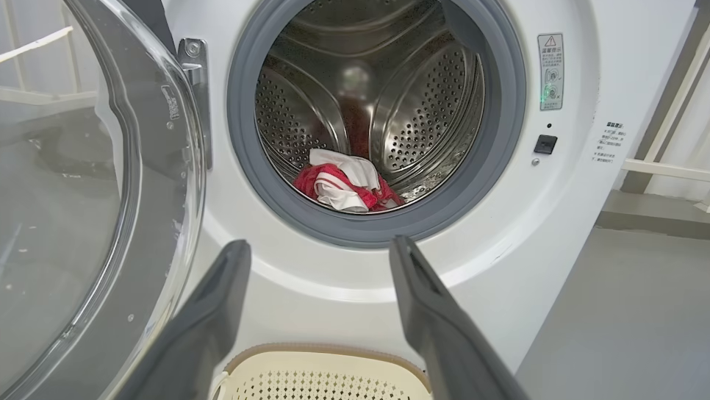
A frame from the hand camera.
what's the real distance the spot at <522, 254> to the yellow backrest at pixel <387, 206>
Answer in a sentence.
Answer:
The camera can't see the yellow backrest from here.
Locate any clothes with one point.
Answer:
<343, 186>
